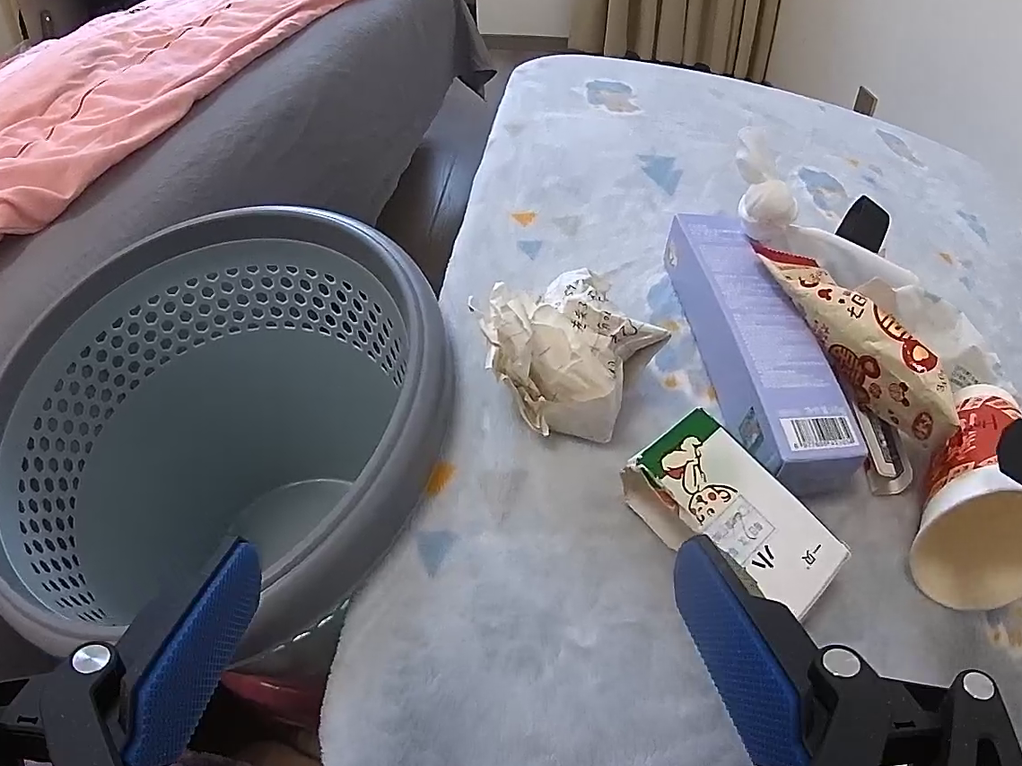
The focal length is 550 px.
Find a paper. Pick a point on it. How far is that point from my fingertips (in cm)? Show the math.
Where the fingertips would meet: pixel (466, 550), depth ≈ 13.1 cm
Paper: pixel (562, 347), depth ≈ 19.9 cm
Ahead = object depth − fingertip depth = 19.9 − 13.1 = 6.8 cm
Right of the fingertips ≈ 3.5 cm
Down from the fingertips ≈ -5.6 cm
Straight-line distance = √(ahead² + right² + down²) = √(6.8² + 3.5² + (-5.6)²) = 9.5 cm
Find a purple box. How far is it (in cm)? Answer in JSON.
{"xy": [781, 396], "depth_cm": 18.6}
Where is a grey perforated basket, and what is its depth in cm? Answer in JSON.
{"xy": [252, 375], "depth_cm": 38.1}
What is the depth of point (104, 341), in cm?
29.9
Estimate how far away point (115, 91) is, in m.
0.40
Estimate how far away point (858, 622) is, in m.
0.16
